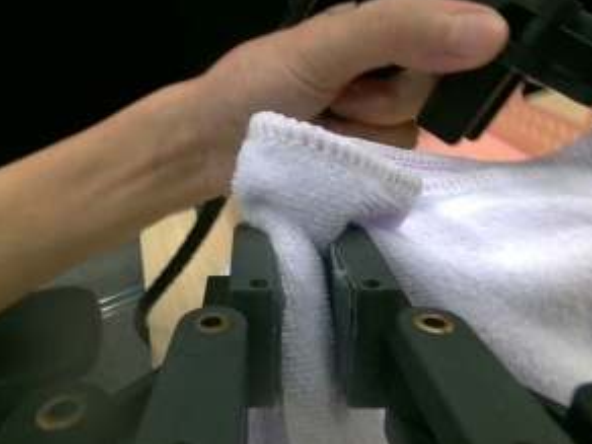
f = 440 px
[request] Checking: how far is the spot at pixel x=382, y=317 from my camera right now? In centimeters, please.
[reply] Looks like 7.8 centimeters.
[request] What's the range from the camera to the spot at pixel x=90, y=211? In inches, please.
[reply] Around 8.1 inches.
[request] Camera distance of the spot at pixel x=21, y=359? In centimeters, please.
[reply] Estimated at 28.9 centimeters.
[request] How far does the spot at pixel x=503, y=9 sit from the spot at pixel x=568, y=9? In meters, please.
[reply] Just about 0.015 meters.
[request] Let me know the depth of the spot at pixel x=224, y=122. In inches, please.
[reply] It's roughly 6.8 inches from the lens.
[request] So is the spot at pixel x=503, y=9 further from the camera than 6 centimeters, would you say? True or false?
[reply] true
